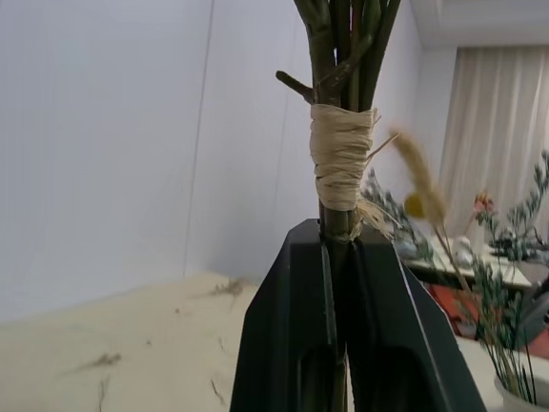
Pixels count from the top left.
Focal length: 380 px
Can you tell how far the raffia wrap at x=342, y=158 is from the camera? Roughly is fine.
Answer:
Depth: 8 centimetres.
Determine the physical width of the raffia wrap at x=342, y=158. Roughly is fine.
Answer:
Roughly 1 centimetre.
